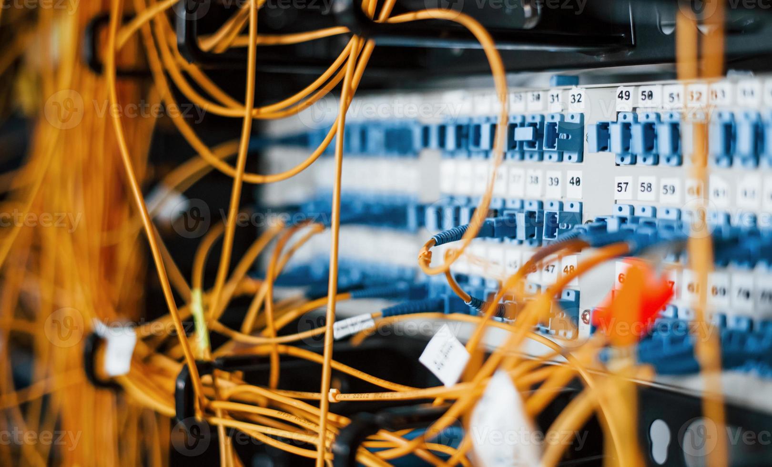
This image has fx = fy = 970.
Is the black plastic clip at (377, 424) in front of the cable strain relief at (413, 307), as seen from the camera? yes
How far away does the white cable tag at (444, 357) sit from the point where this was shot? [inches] 17.7 inches
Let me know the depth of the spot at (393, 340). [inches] 22.2 inches
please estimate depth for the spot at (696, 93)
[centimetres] 40.7 centimetres
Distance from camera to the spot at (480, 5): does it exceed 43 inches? no
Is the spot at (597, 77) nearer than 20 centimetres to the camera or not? no
